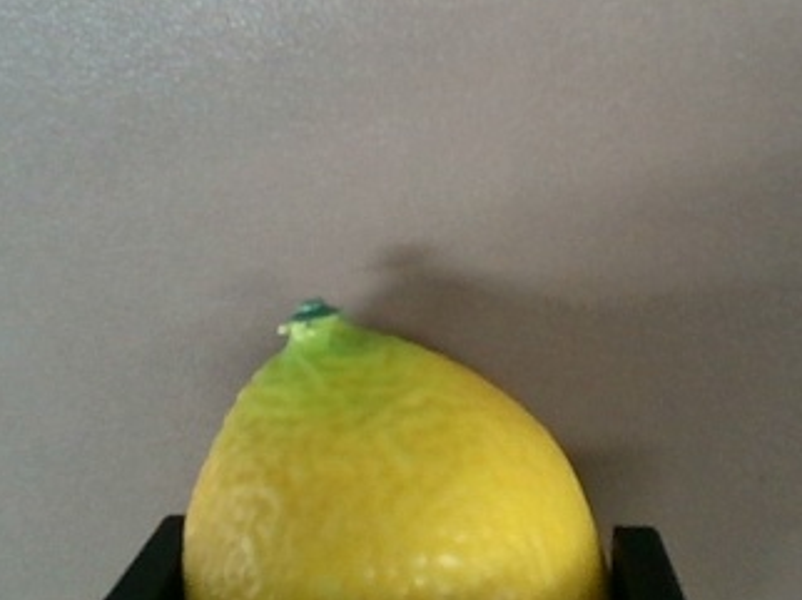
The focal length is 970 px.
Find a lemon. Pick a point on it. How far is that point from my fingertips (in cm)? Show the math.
Where the fingertips would meet: pixel (410, 591), depth ≈ 16.4 cm
Lemon: pixel (394, 566), depth ≈ 12.2 cm
Ahead = object depth − fingertip depth = 12.2 − 16.4 = -4.2 cm
Right of the fingertips ≈ 0.1 cm
Down from the fingertips ≈ -1.9 cm
Total distance = √(ahead² + right² + down²) = √((-4.2)² + 0.1² + (-1.9)²) = 4.6 cm
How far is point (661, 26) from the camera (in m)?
0.145
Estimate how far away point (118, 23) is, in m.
0.153
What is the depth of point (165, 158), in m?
0.160
